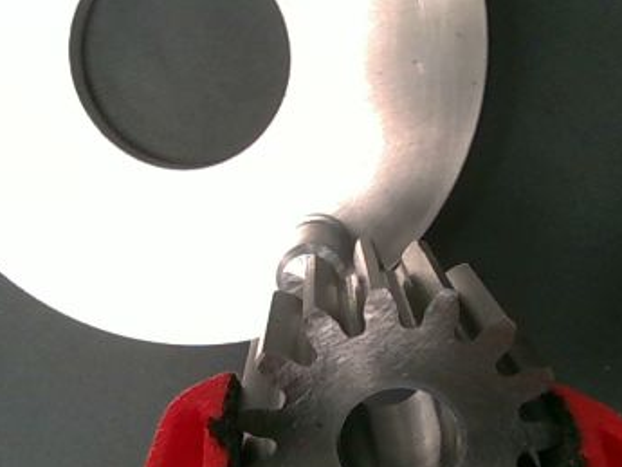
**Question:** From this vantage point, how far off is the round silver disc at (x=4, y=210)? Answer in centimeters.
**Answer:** Estimated at 16.7 centimeters.

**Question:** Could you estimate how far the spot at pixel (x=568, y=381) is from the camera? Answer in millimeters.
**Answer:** That's 174 millimeters.

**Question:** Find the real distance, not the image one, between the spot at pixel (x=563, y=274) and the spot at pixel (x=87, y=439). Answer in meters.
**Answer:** That's roughly 0.128 meters.

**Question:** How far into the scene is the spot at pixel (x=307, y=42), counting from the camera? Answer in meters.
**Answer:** Roughly 0.156 meters from the viewpoint.

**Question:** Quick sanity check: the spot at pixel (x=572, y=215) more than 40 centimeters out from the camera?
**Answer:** no

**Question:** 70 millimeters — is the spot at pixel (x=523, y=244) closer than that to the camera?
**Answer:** no

